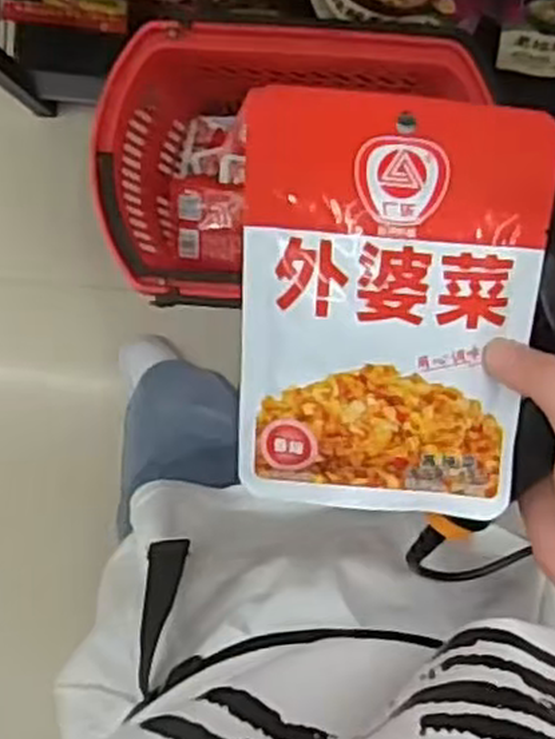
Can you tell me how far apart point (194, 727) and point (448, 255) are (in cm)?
19.4

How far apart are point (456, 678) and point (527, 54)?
36.16 inches

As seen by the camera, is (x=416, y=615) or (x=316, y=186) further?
(x=416, y=615)

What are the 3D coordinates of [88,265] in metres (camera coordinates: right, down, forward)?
(-0.287, -0.161, 1.462)

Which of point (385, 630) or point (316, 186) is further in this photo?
point (385, 630)

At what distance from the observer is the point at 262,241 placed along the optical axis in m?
0.354

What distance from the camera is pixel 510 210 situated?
0.338 m

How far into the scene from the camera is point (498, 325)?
0.352 metres

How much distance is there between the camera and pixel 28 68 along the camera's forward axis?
1361 mm

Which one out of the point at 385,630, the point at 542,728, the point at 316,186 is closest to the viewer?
the point at 542,728

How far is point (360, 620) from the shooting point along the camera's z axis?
1.425 feet

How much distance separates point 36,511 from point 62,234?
0.433 meters

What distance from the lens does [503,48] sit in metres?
1.061

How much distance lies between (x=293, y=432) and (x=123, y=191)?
0.817m

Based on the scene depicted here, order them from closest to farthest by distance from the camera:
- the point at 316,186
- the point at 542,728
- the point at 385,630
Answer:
the point at 542,728
the point at 316,186
the point at 385,630

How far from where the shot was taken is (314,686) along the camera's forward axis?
1.160 ft

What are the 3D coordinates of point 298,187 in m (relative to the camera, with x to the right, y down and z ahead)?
(0.009, -0.069, 0.347)

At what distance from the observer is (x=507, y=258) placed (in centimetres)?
34.4

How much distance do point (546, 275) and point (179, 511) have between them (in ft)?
1.033

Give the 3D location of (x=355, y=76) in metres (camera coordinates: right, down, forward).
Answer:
(0.099, -0.359, 1.122)

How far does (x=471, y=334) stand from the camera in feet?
1.153

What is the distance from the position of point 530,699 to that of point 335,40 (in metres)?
0.927
